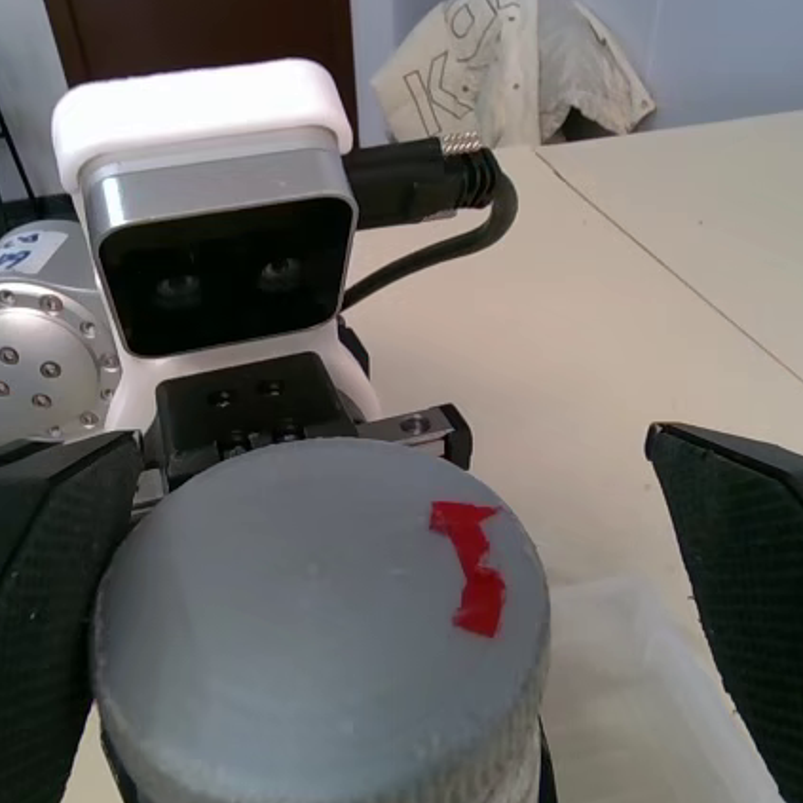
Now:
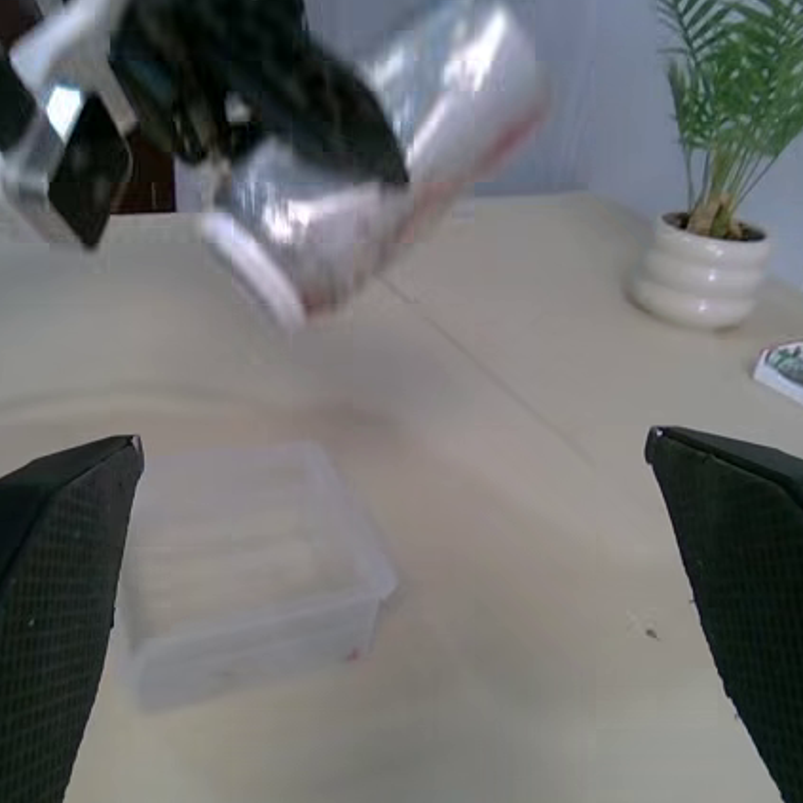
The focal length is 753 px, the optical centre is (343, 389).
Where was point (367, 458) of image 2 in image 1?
hidden
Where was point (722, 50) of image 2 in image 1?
out of view
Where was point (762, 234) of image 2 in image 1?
out of view
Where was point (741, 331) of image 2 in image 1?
out of view
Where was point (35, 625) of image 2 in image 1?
on the gripper
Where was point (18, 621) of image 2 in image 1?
on the gripper
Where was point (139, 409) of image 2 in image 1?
hidden
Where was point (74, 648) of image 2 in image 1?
on the gripper
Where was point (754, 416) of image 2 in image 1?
out of view
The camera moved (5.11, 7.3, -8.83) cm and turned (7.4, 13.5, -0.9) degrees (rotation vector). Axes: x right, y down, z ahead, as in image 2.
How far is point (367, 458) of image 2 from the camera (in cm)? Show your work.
Same point in image 1: hidden, so can't triangulate
Depth ≈ 41.4 cm
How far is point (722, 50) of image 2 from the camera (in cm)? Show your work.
Same point in image 1: out of view, so can't triangulate
Depth ≈ 55.7 cm
